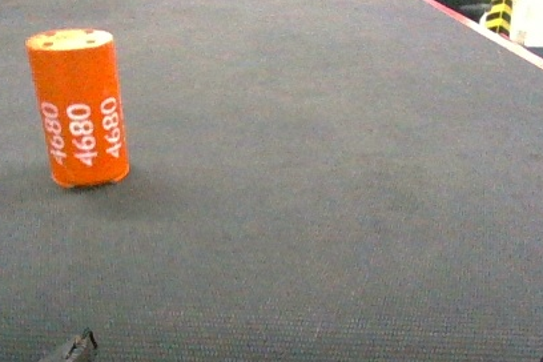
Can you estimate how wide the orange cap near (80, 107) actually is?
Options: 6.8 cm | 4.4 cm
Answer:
4.4 cm
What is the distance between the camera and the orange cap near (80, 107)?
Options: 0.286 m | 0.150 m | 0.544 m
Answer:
0.286 m
